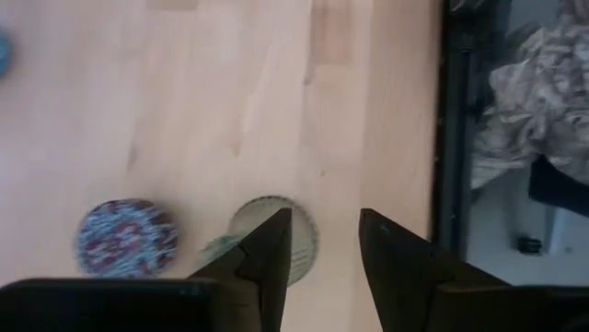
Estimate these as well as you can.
[request] Would you say the black frame rail located at [453, 138] is left or right of the gripper?
[reply] right
[request] As seen by the hand camera, should the hand move up or down to line up on the purple mosaic holder located at [125, 239]?
[reply] down
[request] Report the horizontal and vertical correction that brings the gripper in line with the pale olive candle stick holder located at [304, 242].
[reply] 0.5 cm left; 7.2 cm down
[request] how far do I still have to push forward to be even with the pale olive candle stick holder located at [304, 242]
[reply] about 9.5 cm
[request] To get my fingers lined up with the purple mosaic holder located at [125, 239], which way and how far do I move sideways?
[reply] 12.3 cm left
[request] Is the purple mosaic holder located at [125, 239] still farther away than 9 cm along the line the tool tip is pointing? Reply YES or NO.
[reply] NO
